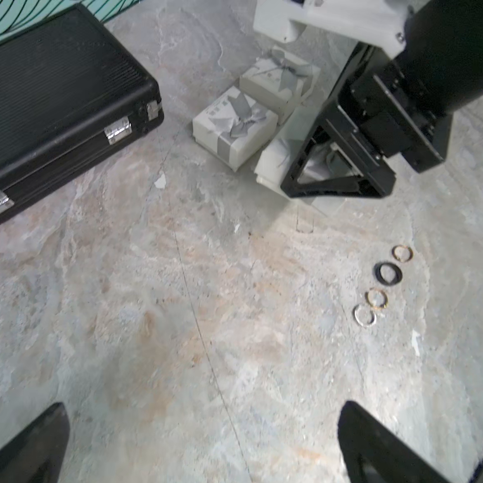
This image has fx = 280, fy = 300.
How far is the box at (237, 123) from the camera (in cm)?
32.5
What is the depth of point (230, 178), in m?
0.348
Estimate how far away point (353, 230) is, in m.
0.313
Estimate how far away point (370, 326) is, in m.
0.274
